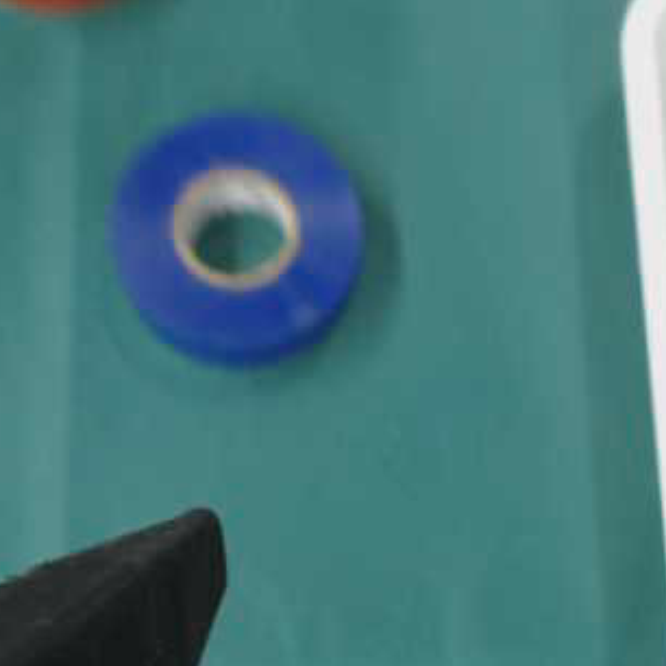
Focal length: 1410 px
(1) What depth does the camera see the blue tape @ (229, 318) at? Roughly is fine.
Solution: around 16 in
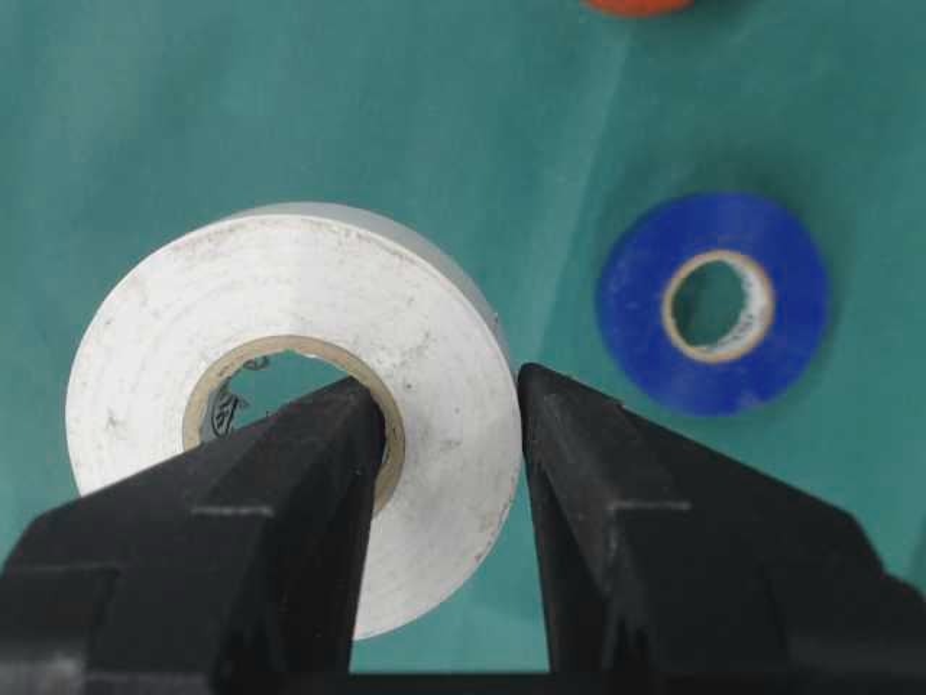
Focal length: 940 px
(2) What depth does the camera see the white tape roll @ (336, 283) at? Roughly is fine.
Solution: around 6 in
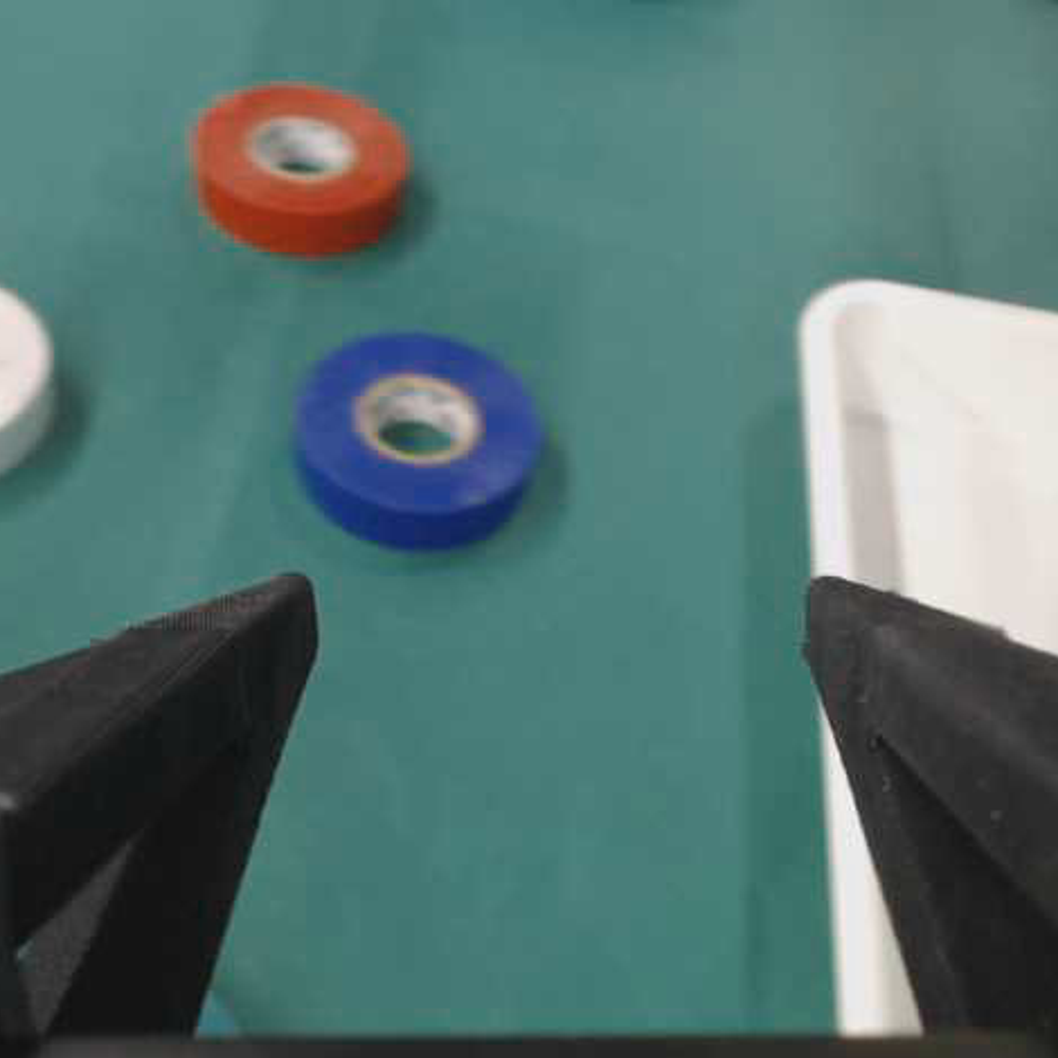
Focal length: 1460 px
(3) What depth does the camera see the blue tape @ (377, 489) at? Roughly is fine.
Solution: around 17 in
